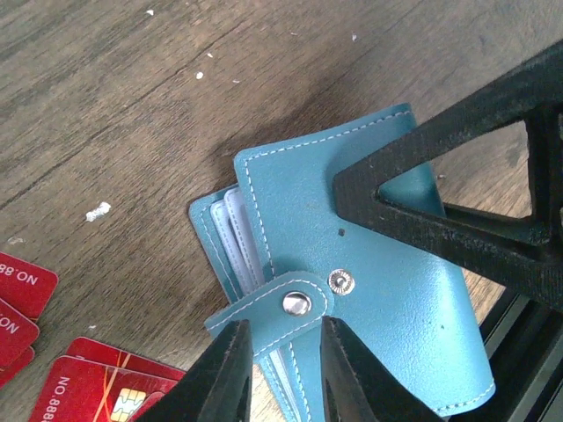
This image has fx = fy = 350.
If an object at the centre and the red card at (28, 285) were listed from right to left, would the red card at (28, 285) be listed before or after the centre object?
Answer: after
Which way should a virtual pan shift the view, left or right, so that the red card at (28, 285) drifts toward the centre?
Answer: left
